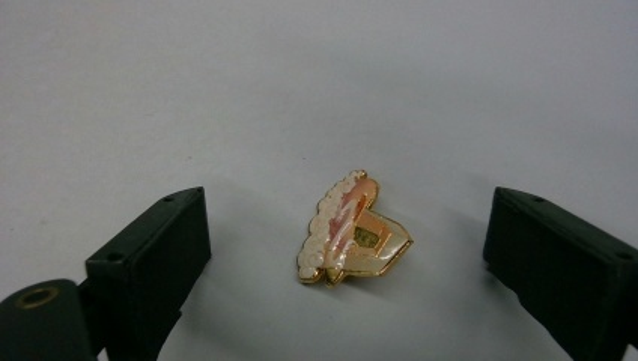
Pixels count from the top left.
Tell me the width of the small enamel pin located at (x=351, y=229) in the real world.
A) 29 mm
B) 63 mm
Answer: A)
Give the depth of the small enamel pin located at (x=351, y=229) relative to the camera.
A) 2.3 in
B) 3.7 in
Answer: B)
